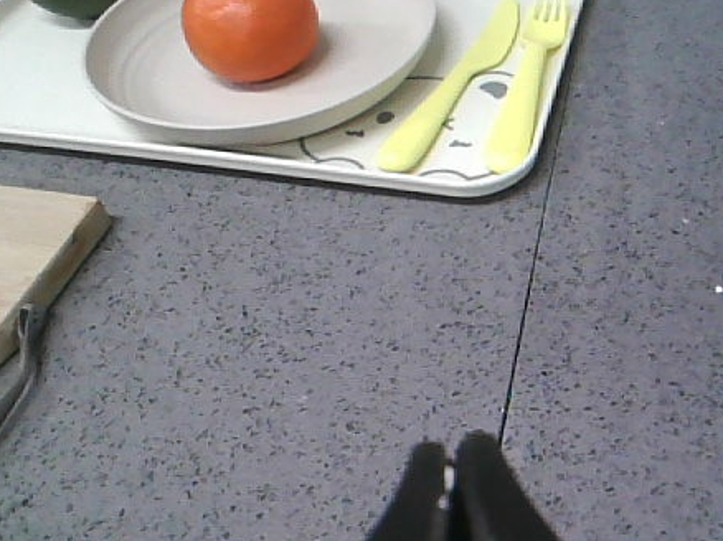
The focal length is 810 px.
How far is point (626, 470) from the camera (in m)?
0.288
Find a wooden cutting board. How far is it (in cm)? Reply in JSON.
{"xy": [4, 246], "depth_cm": 36.9}
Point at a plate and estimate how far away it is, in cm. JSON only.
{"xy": [375, 0], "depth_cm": 52.5}
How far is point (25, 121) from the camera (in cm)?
46.1
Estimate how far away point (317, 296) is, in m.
0.355
